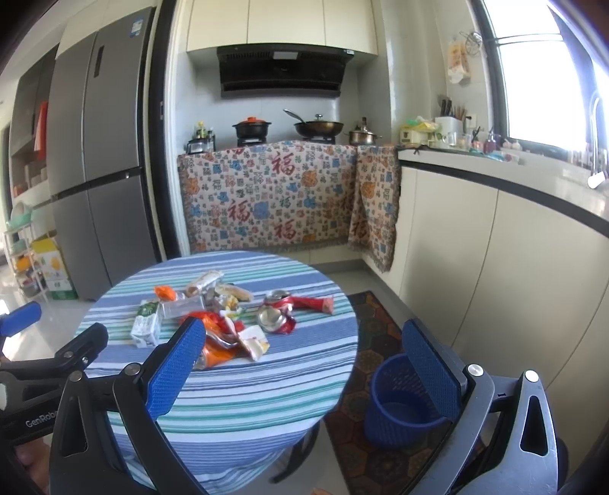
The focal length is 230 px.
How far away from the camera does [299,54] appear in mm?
1133

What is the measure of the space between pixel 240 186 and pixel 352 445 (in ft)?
3.96

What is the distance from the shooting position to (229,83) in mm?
1243

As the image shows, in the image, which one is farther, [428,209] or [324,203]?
[324,203]

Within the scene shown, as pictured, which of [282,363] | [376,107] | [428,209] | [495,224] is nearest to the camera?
[282,363]

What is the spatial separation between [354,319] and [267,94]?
1656mm

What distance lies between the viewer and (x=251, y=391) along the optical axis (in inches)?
11.90

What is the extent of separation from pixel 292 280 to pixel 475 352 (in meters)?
0.66

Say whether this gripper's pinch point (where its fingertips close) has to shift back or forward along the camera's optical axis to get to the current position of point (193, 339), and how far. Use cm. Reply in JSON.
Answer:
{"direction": "back", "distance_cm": 2.9}

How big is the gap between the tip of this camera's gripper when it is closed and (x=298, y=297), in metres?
0.36

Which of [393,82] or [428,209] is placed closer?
[428,209]

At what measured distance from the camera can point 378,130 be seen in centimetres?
136.7

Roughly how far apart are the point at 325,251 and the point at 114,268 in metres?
1.30

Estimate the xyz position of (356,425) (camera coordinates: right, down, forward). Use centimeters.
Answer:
(18.2, 56.9, 61.4)

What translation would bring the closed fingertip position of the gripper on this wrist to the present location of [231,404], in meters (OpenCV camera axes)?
(-0.102, 0.180, 0.149)

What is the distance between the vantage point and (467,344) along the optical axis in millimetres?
621

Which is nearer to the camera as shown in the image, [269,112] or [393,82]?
[393,82]

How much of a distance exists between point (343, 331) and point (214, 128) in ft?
5.35

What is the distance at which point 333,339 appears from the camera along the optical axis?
0.40 meters

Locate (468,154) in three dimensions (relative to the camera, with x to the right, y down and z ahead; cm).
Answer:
(51.4, -30.7, 54.3)

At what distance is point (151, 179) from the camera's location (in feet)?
3.16

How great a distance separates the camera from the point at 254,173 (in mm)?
1118

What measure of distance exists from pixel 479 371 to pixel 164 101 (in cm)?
132.0

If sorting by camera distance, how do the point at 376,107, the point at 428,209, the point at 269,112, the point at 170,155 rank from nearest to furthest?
the point at 428,209 < the point at 170,155 < the point at 376,107 < the point at 269,112

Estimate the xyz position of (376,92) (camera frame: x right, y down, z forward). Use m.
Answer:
(0.511, -1.100, 1.277)

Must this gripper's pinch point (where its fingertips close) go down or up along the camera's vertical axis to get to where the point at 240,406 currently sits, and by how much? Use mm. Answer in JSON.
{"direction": "down", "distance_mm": 182}

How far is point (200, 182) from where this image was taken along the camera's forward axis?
107.9cm
